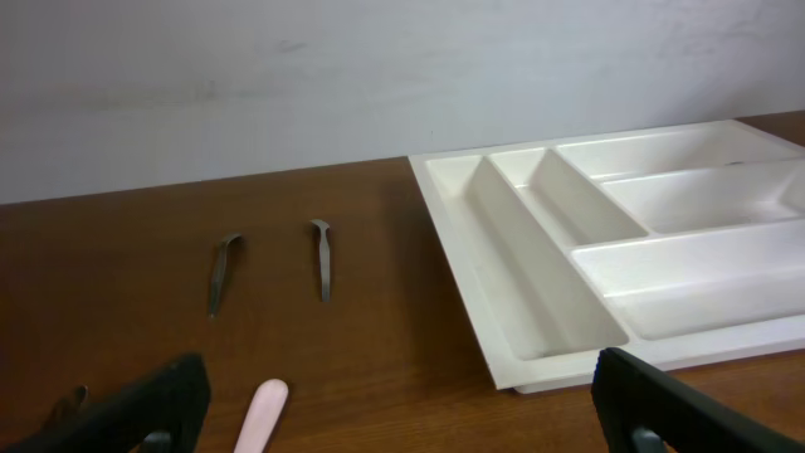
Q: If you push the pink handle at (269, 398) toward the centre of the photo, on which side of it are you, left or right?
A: left
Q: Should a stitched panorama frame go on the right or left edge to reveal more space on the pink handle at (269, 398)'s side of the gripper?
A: left
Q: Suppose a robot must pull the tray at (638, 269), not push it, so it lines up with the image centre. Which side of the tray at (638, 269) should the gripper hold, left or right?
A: left
